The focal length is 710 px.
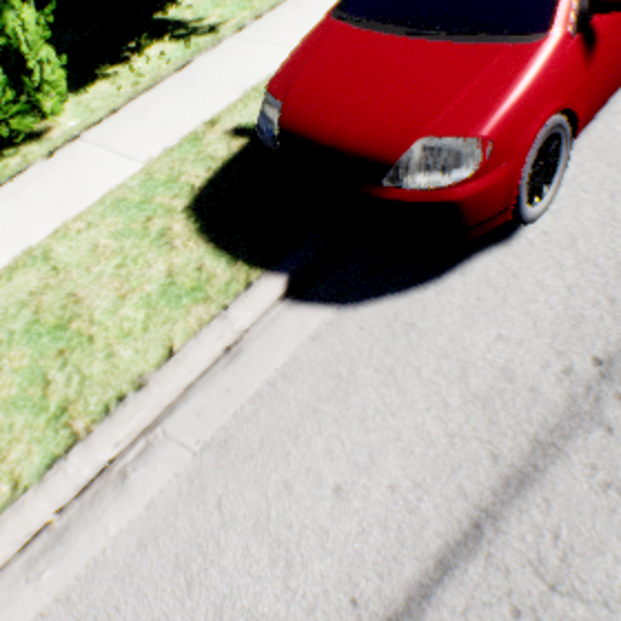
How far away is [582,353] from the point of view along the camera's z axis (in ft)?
13.0

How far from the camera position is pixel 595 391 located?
3.79m

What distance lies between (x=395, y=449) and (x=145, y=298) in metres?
1.98

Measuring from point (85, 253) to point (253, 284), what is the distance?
4.83ft

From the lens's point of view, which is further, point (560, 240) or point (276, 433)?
point (560, 240)

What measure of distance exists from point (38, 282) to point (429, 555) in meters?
3.30

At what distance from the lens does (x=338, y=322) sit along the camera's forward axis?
14.5 feet

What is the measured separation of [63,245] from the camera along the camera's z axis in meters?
5.35

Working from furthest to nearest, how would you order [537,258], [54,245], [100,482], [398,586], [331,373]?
[54,245] → [537,258] → [331,373] → [100,482] → [398,586]

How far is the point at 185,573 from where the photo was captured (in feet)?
11.4

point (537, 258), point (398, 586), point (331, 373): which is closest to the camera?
point (398, 586)

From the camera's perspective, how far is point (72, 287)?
495 centimetres

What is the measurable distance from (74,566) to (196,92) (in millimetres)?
4760

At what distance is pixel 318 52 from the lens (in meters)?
4.80

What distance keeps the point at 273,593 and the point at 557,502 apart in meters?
1.33

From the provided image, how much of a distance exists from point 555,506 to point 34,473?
2.62 m

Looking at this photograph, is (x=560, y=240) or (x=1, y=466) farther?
(x=560, y=240)

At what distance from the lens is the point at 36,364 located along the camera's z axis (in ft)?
14.6

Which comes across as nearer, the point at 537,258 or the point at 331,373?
the point at 331,373

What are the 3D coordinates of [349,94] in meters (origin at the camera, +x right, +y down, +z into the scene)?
(0.23, -1.39, 4.42)

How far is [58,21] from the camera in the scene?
9.57m

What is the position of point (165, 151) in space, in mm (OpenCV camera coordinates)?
(-1307, -1426, 6089)

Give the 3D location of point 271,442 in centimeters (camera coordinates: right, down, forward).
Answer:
(-23, 68, 390)
